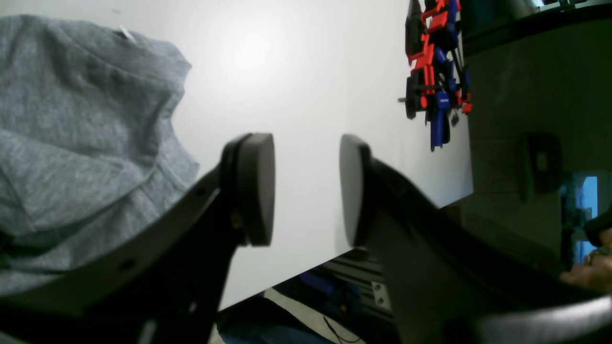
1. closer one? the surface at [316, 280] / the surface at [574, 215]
surface at [316, 280]
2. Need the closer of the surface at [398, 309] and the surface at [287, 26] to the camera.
surface at [398, 309]
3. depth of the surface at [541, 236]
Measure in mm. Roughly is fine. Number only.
1767
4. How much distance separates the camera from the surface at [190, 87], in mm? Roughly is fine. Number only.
234
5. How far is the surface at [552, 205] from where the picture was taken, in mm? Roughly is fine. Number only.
1715
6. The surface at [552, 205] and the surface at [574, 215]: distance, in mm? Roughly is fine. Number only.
146
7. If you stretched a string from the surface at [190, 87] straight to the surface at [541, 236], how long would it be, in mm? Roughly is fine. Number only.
2352
